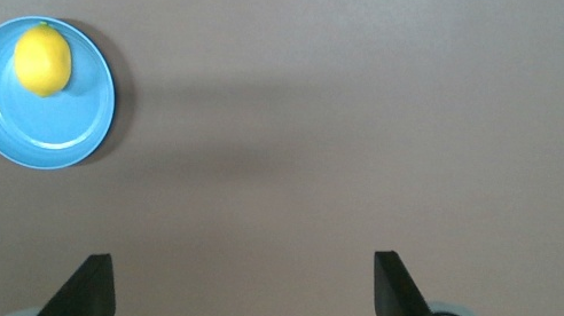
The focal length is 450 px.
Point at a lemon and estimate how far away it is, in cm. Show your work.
Pixel: (40, 49)
Edges: (27, 31), (57, 90)
Apparent span = √((57 − 27)² + (90 − 31)²) = 66 px
Real span ≈ 7.8 cm
Depth = focal length × real span ÷ apparent span = 450 × 7.8 ÷ 66 = 53.2 cm
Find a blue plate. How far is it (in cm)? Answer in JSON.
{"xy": [51, 132], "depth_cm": 58.8}
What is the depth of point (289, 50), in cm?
55.5
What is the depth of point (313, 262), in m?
0.590
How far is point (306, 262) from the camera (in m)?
0.591
